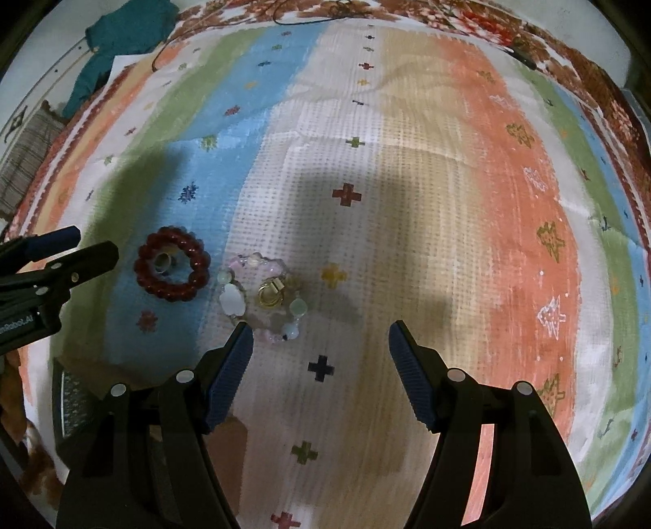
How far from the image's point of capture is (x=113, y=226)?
18.8 centimetres

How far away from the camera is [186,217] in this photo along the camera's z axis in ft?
0.603

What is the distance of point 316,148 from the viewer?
7.48 inches

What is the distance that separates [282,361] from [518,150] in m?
0.298

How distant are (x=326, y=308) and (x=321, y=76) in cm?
26.3

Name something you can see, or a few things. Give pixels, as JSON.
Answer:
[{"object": "pale bead bracelet", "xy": [261, 297]}]

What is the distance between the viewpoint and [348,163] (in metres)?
0.183

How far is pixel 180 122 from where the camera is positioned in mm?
231

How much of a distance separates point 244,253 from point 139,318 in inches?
4.28

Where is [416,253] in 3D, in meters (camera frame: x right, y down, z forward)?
(0.060, -0.009, 0.159)

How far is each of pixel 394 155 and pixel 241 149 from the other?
0.134 meters

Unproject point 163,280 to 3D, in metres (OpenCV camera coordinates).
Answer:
(-0.128, 0.011, 0.169)

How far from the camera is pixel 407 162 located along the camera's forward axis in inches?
7.12

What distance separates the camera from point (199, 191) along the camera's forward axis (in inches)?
7.50

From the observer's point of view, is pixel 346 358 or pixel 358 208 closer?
pixel 346 358

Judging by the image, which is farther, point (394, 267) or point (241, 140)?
point (241, 140)

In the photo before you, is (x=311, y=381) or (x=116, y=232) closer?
(x=311, y=381)

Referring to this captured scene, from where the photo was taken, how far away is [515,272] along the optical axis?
0.494 feet
